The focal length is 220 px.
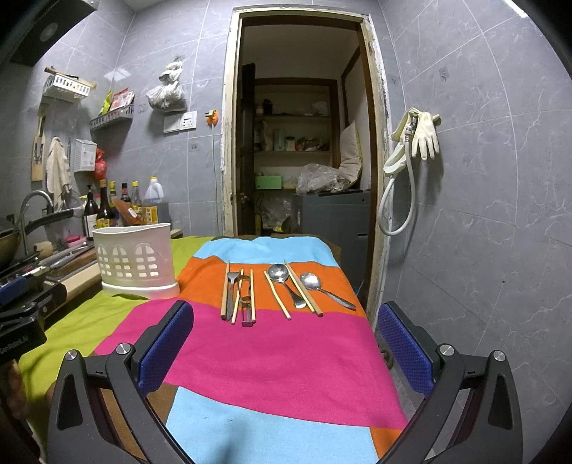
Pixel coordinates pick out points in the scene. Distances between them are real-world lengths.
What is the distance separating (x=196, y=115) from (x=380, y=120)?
2.766 feet

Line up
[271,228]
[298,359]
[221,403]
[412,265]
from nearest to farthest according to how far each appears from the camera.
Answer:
1. [221,403]
2. [298,359]
3. [412,265]
4. [271,228]

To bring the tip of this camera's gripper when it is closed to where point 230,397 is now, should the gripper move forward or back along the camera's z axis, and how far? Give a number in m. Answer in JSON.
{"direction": "forward", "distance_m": 0.025}

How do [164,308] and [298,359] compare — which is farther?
[164,308]

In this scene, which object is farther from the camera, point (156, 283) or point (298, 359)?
point (156, 283)

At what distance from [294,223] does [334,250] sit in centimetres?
89.6

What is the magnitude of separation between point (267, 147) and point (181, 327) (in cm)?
216.6

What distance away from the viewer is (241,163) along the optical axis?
5.248 ft

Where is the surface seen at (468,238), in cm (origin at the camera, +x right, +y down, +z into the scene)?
(59.2, 0.2, 52.1)

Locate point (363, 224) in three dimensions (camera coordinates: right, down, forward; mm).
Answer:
(507, -88, 1337)

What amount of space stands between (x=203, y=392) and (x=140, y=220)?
2.960 feet

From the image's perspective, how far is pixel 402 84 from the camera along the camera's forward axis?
762 millimetres

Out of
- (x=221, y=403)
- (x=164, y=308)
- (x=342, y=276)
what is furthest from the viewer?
(x=342, y=276)

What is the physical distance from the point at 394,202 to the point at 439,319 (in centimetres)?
55.2

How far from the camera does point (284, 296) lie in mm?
356

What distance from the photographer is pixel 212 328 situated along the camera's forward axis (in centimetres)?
26.3

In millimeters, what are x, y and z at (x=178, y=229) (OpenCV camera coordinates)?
(-483, -40, 930)

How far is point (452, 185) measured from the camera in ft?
1.911

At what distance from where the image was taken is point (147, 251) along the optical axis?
0.316 meters

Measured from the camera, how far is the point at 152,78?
0.750 meters

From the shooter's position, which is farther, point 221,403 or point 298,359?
point 298,359

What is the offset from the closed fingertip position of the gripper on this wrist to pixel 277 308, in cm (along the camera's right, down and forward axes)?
(-1.0, 6.8, 18.7)

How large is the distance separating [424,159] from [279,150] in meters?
1.661

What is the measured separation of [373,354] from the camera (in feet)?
0.679

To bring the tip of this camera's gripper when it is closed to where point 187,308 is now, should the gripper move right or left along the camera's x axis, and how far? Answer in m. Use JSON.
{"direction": "left", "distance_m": 0.049}

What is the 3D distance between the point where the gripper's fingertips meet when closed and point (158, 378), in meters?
0.085

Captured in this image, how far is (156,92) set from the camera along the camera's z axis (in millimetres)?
696
